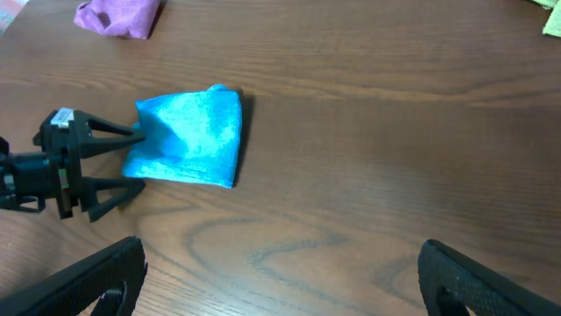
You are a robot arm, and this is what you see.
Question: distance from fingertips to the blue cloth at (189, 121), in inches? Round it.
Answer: 13in.

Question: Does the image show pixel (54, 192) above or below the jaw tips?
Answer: Above.

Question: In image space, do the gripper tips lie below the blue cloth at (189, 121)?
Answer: Yes.

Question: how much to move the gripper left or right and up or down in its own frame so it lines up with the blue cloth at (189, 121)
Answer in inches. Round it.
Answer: Left 5in, down 2in.

